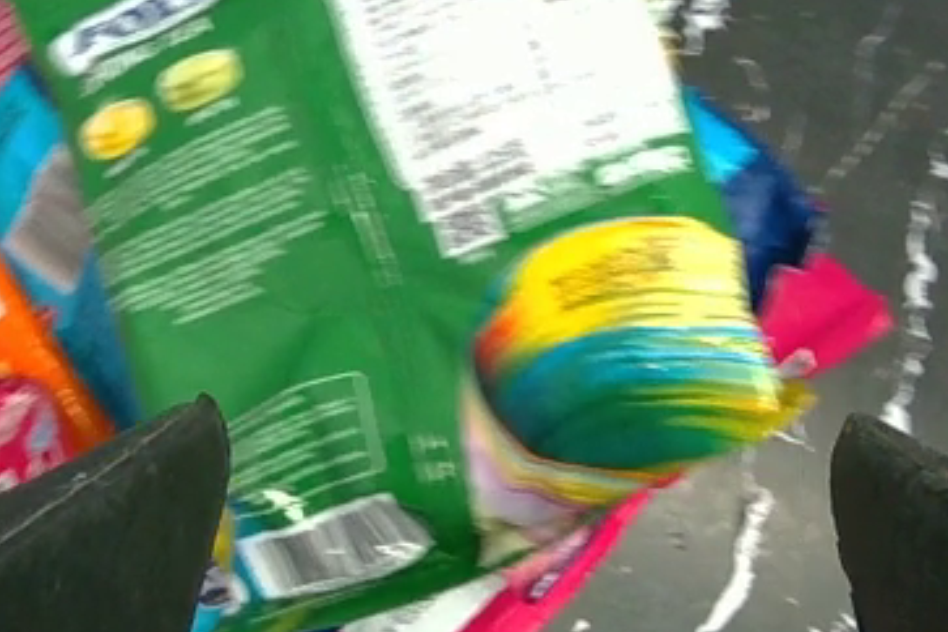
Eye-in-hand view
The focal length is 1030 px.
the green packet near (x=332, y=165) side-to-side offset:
Left 3.8 centimetres.
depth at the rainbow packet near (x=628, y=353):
18.6 centimetres.
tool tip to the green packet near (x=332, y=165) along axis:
6.8 centimetres.
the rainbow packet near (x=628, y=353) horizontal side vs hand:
Right.
